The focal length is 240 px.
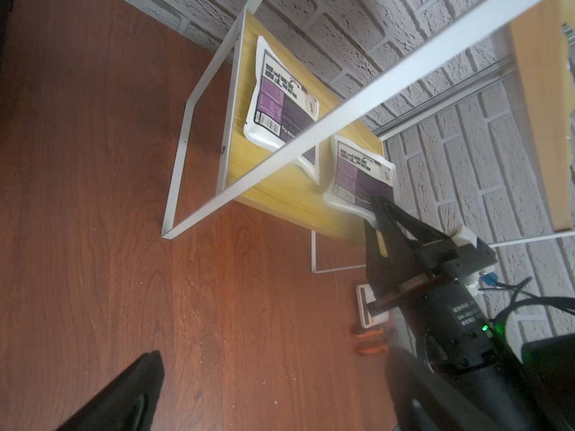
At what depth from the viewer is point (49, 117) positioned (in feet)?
0.80

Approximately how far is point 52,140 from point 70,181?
0.140 ft

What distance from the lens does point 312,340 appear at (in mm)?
432

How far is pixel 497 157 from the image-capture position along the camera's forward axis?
582 mm

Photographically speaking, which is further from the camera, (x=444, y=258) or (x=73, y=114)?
(x=73, y=114)

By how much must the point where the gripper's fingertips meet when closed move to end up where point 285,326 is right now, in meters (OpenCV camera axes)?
(0.000, 0.120, 0.303)

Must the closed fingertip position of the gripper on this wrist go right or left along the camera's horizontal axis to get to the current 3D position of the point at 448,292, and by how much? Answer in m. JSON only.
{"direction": "right", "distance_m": 0.137}

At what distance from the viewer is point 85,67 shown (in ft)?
0.92

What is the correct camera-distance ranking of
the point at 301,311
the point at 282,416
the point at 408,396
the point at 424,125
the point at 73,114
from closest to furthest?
1. the point at 408,396
2. the point at 73,114
3. the point at 282,416
4. the point at 301,311
5. the point at 424,125

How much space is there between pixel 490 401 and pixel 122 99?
1.506 ft

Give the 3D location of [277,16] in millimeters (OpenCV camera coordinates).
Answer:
(-18, -306, 405)

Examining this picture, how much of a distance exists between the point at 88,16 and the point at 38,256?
0.923 feet

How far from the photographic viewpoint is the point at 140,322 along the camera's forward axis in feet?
0.84

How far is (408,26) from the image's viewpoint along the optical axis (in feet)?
1.51

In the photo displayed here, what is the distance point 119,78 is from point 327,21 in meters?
0.34

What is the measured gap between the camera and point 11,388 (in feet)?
0.60

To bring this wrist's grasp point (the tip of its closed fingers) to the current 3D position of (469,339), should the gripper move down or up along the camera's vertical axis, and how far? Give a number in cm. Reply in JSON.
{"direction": "down", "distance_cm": 3.8}

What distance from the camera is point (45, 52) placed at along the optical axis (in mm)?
255

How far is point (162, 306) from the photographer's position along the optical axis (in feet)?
0.91

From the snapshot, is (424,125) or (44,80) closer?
(44,80)

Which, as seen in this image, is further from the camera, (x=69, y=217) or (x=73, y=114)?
(x=73, y=114)

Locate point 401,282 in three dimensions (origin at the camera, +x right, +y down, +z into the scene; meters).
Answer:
(0.106, 0.059, 0.229)

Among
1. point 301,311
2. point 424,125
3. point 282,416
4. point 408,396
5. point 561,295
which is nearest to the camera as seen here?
point 408,396

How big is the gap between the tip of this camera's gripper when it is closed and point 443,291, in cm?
17.4

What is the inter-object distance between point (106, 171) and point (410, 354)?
1.066 feet

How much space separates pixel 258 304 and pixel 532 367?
0.966 ft

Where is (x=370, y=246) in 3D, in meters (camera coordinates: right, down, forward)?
(0.091, 0.033, 0.271)
